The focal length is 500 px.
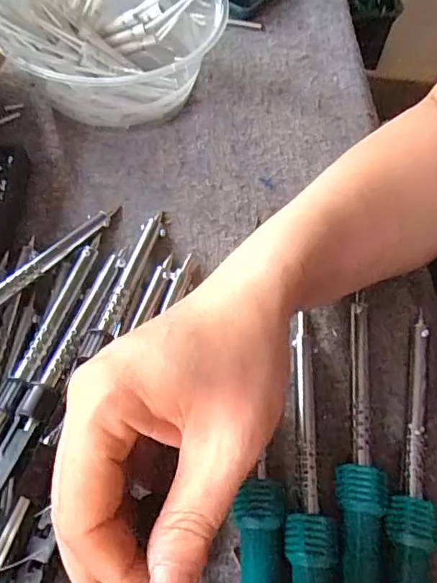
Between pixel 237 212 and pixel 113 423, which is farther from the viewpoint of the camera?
pixel 237 212

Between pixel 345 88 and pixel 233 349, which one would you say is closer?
pixel 233 349

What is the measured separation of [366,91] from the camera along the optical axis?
1.371 ft

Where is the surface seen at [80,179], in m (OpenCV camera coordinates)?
(-0.101, -0.083, 0.356)

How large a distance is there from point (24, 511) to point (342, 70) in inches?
15.84

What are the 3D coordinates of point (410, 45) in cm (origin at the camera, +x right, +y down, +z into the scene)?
(58.3, -75.1, 147.4)

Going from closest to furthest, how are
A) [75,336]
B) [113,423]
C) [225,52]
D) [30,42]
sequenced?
[113,423] → [75,336] → [30,42] → [225,52]

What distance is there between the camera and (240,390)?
7.37 inches

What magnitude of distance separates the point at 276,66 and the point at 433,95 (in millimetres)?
147

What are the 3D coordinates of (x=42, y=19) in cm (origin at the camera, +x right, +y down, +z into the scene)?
(-13.0, -20.0, 34.8)

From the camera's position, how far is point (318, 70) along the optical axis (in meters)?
0.423

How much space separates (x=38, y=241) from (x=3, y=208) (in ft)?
0.108

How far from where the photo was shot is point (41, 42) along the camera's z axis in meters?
0.340

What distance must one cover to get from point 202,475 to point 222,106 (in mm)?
306

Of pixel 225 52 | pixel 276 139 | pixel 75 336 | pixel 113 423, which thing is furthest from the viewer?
pixel 225 52

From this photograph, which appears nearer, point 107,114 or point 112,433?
point 112,433

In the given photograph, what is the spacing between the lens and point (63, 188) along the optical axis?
351mm

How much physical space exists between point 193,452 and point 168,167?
23.7 centimetres

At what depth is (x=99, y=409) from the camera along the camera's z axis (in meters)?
0.174

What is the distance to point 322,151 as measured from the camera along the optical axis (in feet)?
1.257

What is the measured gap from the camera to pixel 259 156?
0.376 metres

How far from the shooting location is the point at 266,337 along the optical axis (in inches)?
7.88

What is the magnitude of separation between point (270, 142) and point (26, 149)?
0.186 meters
